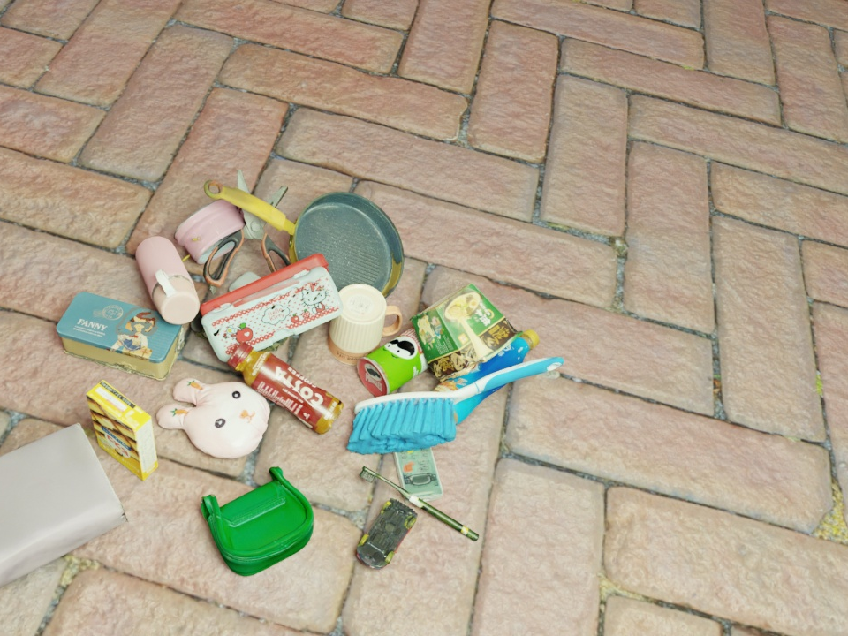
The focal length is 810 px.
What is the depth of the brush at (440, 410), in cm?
113.6
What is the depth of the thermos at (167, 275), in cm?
122.9
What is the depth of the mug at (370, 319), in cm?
125.1
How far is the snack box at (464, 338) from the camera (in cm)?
119.1
